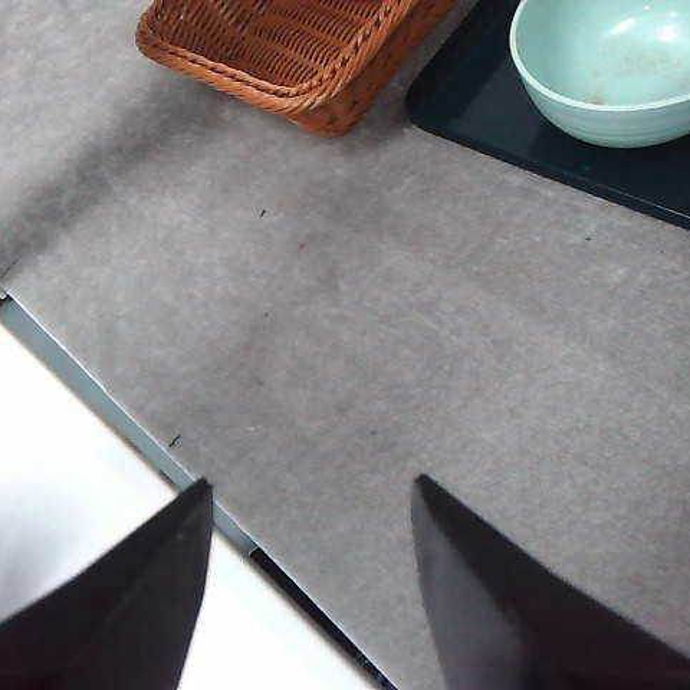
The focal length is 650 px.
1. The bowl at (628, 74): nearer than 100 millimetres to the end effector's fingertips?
No.
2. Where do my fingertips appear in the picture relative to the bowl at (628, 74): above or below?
Below.
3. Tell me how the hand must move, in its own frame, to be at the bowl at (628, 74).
Right 176 millimetres, up 81 millimetres and forward 284 millimetres.
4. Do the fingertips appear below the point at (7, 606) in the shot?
No.
